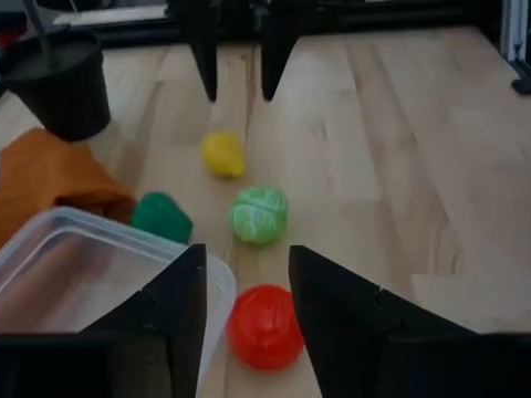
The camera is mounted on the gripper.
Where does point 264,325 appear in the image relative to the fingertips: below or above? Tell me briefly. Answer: In the image, point 264,325 is below the fingertips.
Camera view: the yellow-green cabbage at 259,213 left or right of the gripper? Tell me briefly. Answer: Right!
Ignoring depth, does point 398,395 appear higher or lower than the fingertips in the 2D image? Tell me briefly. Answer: In the 2D image, point 398,395 appears lower than the fingertips.
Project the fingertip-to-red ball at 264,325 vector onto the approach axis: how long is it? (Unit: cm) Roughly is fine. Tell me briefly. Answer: I'd say 9 centimetres.
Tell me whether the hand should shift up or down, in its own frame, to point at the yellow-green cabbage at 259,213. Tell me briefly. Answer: It's down.
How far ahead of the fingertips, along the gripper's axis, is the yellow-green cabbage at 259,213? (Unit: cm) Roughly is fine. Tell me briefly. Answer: About 17 centimetres, forward only.
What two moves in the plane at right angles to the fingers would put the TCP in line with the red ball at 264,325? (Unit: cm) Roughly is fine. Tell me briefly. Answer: About 2 centimetres to the right and 10 centimetres down.
